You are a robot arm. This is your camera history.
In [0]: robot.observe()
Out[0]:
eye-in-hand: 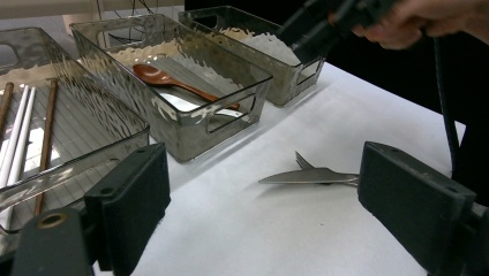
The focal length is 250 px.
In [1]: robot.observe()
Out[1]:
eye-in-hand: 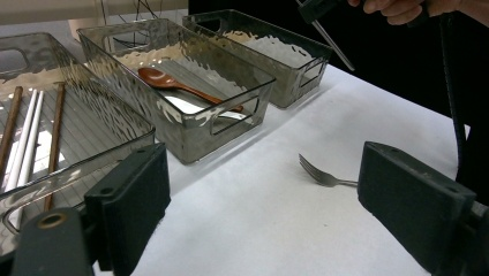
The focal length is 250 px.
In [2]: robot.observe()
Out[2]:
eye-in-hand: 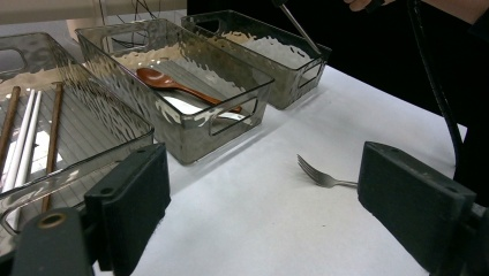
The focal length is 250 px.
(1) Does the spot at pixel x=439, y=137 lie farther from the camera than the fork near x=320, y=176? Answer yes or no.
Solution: Yes
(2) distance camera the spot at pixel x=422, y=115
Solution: About 50.1 centimeters
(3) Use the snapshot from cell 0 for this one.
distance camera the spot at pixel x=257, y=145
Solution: About 34.2 centimeters
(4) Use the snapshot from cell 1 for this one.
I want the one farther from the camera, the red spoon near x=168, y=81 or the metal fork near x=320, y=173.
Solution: The red spoon
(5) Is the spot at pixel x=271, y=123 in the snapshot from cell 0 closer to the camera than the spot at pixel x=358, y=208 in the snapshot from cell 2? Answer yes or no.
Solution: No
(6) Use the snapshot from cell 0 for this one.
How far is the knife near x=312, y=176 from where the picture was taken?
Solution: About 29.3 centimeters
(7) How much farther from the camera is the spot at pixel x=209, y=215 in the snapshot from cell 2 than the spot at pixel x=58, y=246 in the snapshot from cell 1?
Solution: 20.3 centimeters
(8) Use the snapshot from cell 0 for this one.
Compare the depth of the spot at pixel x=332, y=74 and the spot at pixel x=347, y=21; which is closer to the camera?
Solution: The spot at pixel x=347, y=21
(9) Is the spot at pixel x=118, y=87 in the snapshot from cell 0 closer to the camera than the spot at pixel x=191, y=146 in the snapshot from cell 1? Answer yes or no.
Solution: No
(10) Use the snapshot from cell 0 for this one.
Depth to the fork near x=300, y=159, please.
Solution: About 31.0 centimeters
